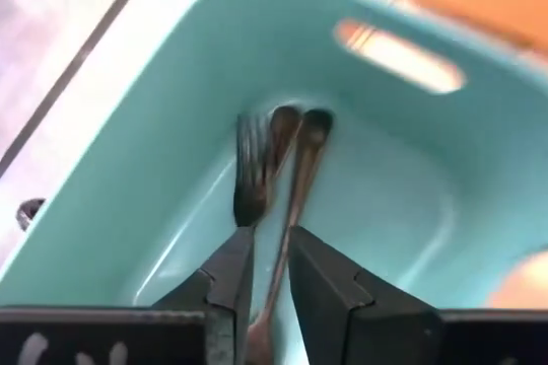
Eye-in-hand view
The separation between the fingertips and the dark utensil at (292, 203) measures 68 millimetres.
